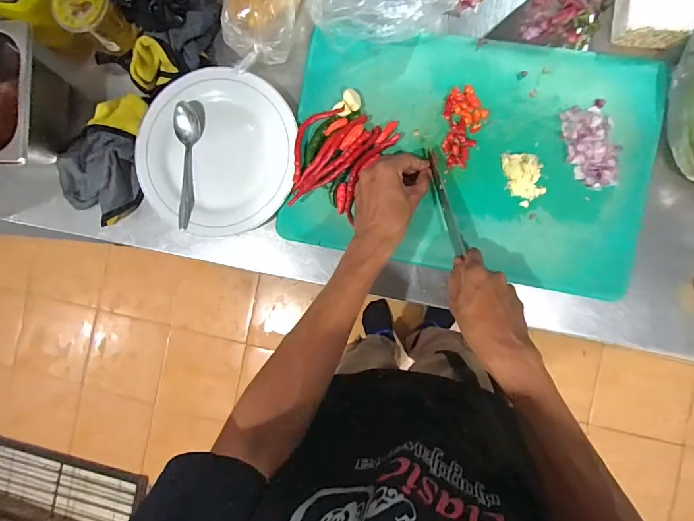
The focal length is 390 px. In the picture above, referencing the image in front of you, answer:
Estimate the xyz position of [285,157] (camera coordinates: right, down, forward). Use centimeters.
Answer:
(-8.3, -13.6, 51.4)

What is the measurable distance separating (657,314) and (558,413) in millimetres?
252

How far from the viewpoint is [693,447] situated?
4.218ft

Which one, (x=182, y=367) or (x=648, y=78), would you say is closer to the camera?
(x=648, y=78)

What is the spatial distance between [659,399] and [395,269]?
128.1 centimetres

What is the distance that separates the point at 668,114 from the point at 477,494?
48.7 centimetres

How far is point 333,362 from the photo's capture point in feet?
1.240

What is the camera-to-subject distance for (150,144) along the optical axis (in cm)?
52.4

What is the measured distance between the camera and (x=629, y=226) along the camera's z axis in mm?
484

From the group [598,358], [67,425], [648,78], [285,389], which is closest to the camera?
[285,389]

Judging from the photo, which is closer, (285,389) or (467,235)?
(285,389)

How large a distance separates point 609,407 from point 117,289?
5.735ft

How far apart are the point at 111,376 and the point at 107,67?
131.6 centimetres

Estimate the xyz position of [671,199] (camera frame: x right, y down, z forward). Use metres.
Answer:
(0.417, -0.079, 0.517)

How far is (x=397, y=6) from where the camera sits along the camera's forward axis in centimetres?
47.9

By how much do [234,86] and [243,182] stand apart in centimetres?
12.8

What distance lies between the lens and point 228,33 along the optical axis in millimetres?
469

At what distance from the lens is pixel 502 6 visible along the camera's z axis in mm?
510

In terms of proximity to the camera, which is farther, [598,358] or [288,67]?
[598,358]

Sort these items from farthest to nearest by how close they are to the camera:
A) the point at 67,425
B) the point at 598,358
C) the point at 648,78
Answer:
1. the point at 67,425
2. the point at 598,358
3. the point at 648,78

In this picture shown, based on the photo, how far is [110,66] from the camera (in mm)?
539

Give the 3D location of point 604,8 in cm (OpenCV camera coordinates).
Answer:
(32.2, -31.6, 50.1)

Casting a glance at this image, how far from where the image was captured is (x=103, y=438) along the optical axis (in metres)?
1.510
